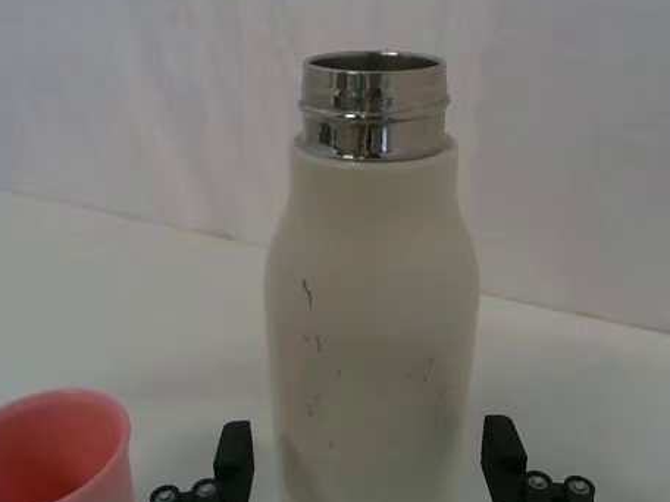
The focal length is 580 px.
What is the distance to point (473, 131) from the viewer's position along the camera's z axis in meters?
0.419

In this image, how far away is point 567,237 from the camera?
423mm

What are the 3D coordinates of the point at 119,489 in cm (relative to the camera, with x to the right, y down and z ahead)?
(-8.4, 9.3, 22.6)

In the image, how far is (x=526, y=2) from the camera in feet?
1.204

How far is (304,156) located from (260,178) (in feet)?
1.259

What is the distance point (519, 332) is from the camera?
42.9 cm

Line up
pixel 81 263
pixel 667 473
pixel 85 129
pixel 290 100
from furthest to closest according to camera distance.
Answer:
pixel 85 129 > pixel 81 263 > pixel 290 100 > pixel 667 473

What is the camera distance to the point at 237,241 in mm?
576

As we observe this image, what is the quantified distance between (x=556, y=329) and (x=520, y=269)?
0.053 meters

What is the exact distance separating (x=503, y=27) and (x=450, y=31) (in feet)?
0.118

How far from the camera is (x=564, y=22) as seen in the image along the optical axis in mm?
363

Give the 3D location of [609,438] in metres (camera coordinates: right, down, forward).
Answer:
(0.159, 0.109, 0.332)

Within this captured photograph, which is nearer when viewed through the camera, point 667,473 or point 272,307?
point 272,307

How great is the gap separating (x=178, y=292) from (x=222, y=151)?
0.443 feet

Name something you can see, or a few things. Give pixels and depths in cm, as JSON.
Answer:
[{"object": "thermos", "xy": [370, 330], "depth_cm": 14.9}, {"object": "cup lid", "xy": [40, 483], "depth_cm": 25.6}]

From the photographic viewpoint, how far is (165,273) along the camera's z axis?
1.718ft

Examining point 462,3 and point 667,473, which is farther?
point 462,3

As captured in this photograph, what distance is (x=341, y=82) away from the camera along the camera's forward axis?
137 mm
